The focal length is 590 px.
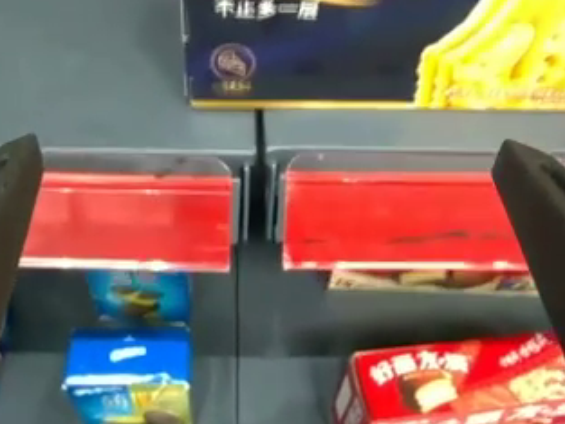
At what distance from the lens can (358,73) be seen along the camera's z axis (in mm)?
226

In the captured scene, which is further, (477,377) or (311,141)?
(477,377)

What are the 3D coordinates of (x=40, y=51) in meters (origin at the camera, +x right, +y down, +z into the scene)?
(-0.107, -0.071, 0.248)

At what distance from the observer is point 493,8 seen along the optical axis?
0.206 m

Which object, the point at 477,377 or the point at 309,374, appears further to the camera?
the point at 309,374

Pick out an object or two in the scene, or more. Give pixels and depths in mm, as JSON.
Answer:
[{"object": "small blue box", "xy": [129, 379], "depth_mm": 447}, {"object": "red box", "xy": [448, 390], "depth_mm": 479}, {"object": "red edge strip", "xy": [127, 212], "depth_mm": 224}]

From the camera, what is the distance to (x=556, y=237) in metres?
0.106

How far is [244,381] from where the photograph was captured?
1.897 feet

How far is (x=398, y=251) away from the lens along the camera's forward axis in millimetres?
238

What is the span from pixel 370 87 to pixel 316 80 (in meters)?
0.022

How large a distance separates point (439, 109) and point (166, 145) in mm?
111

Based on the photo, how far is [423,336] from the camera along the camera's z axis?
619mm

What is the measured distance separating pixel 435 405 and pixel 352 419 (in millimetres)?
73

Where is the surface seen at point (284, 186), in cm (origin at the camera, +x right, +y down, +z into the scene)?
(0.0, -1.0, 22.3)

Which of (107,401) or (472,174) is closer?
(472,174)

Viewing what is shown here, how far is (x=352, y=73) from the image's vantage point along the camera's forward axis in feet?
0.740

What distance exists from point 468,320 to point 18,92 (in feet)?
1.722

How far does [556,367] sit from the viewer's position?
0.493 metres
